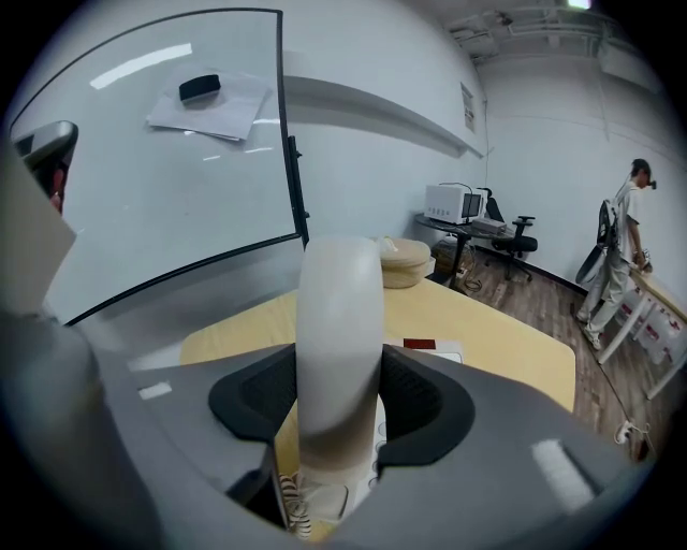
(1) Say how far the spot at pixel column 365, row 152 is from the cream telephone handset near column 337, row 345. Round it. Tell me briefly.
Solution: It's about 113 cm.
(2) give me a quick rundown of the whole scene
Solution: A gripper is holding a pale, rounded object over a light wooden table in a white-walled room. A whiteboard with papers stuck to it is on the left, and a desk with a white box-shaped device and a black office chair is in the back. Someone in light clothes stands at another table on the right.
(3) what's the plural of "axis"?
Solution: Axes
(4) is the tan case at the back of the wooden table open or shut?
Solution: The tan case looks shut.
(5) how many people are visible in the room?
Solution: One person
